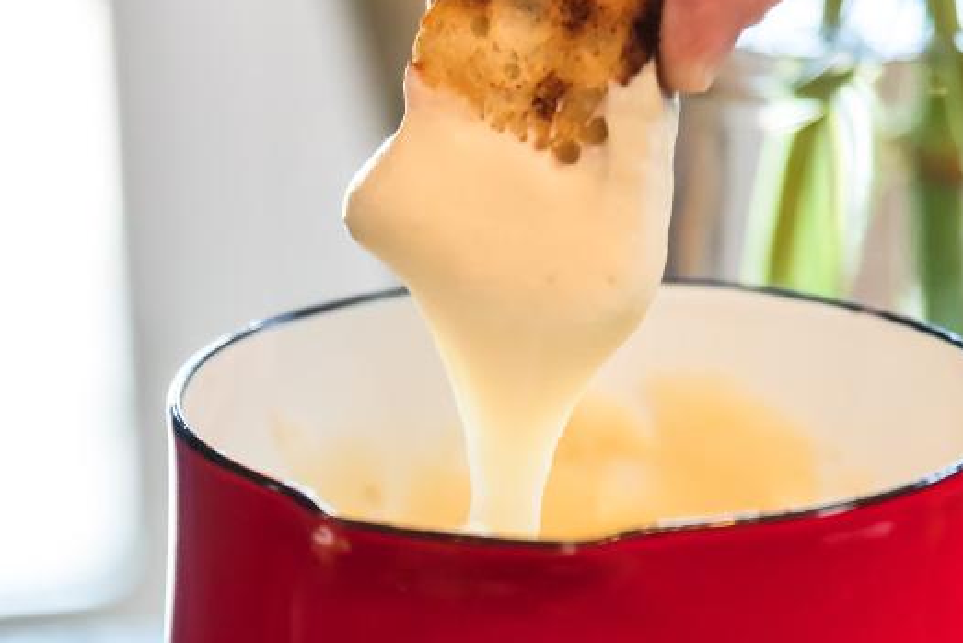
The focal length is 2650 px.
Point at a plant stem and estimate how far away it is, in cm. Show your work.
Position in the image: (941, 214)
Edges: (930, 72), (952, 330)
Span in pixels = √((952 − 930)² + (330 − 72)²) = 259 px
Actual span ≈ 5.8 cm
Distance from the camera = focal length × actual span ÷ span in pixels = 2650 × 5.8 ÷ 259 = 59.3 cm
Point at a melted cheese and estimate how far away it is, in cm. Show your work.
Position in the image: (518, 268)
Edges: (507, 533), (525, 142)
Span in pixels = √((525 − 507)² + (533 − 142)²) = 391 px
Actual span ≈ 6.4 cm
Distance from the camera = focal length × actual span ÷ span in pixels = 2650 × 6.4 ÷ 391 = 43.4 cm
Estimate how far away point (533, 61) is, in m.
0.425
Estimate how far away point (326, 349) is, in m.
0.491
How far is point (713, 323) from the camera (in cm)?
50.3
